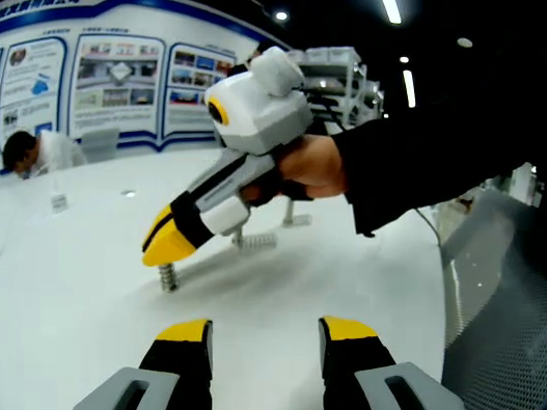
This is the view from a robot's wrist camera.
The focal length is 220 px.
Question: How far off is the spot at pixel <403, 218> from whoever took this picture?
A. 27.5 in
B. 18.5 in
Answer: B. 18.5 in

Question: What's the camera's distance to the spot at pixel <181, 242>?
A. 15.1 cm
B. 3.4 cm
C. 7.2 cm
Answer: A. 15.1 cm

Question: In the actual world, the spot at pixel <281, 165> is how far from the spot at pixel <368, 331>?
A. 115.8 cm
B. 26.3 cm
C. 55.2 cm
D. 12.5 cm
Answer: D. 12.5 cm

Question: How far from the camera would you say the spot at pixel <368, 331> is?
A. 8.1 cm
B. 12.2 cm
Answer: A. 8.1 cm

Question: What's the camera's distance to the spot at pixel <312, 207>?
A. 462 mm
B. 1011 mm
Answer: A. 462 mm

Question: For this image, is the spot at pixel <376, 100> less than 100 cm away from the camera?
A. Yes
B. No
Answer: B. No

